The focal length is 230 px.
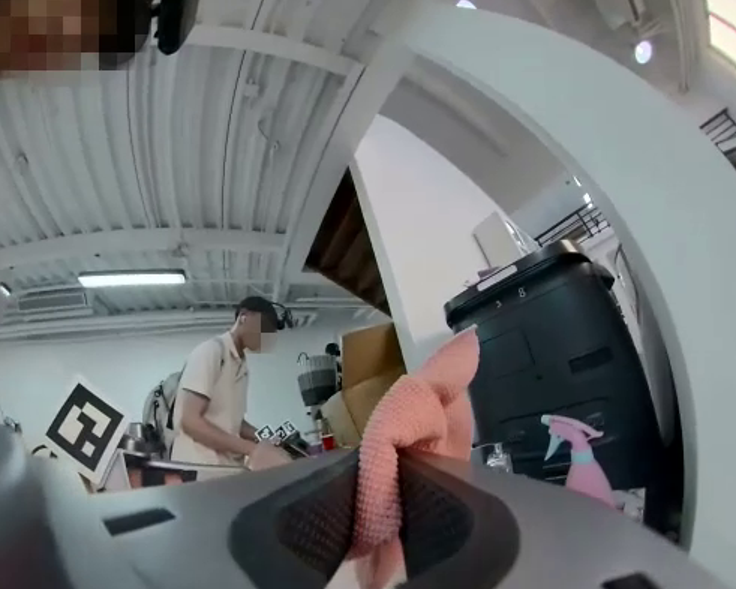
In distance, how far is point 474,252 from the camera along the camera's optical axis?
1657 mm

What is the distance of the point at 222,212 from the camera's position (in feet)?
6.33

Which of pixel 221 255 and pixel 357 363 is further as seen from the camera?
pixel 221 255

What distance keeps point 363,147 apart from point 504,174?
3573mm

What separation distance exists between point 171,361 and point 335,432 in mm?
2908

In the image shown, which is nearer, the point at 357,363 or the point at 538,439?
the point at 538,439

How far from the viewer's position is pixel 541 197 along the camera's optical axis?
4.25m

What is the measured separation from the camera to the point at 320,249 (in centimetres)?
259.2

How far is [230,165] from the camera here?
62.66 inches

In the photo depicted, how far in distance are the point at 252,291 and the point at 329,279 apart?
1.28 meters

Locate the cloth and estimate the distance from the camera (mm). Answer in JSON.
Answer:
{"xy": [412, 433], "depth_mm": 91}

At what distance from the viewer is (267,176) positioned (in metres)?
1.78

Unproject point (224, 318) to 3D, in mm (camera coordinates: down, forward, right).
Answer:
(276, 2886, -2013)

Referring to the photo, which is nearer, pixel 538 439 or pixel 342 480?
pixel 342 480

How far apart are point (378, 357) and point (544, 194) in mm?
5631

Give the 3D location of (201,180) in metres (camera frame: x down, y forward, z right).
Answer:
(-0.983, 1.603, -1.355)

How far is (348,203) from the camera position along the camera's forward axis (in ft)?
6.71

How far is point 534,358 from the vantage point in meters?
0.52
